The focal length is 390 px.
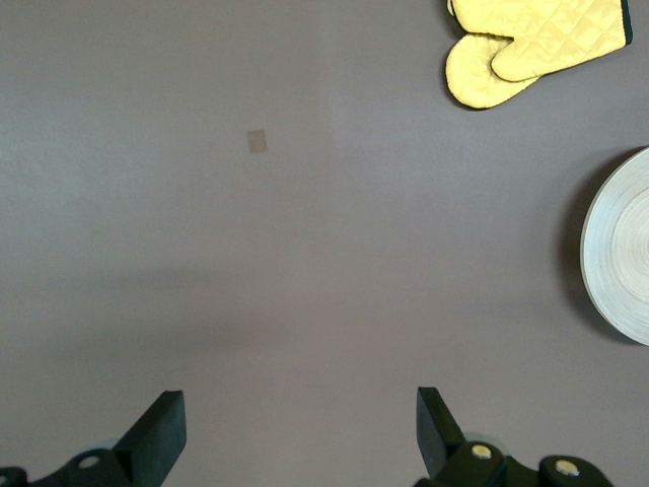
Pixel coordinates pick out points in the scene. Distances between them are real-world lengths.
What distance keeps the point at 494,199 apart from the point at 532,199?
5.7cm

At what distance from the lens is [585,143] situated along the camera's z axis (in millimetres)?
553

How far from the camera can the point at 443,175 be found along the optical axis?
1.805 feet

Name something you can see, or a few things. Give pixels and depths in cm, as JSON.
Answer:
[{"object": "yellow quilted oven mitt", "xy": [527, 46], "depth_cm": 50.6}]

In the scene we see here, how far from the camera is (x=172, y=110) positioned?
524 millimetres

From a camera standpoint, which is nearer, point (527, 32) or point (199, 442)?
point (527, 32)

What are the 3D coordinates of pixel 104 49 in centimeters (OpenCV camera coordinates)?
(-29.3, -26.1, 51.1)

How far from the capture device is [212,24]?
20.22 inches

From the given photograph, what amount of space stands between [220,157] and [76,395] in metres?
0.403

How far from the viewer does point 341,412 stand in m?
0.587

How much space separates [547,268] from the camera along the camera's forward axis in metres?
0.573

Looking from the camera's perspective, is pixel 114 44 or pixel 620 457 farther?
pixel 620 457

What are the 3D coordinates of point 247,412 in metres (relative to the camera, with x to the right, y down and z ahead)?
(-0.118, 0.244, 0.581)

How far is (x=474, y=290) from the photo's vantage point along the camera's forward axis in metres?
0.572

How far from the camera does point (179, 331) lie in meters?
0.560

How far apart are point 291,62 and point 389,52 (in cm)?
13.3

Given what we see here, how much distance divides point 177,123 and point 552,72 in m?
0.518

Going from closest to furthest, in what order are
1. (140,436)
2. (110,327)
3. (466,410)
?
(140,436) → (110,327) → (466,410)
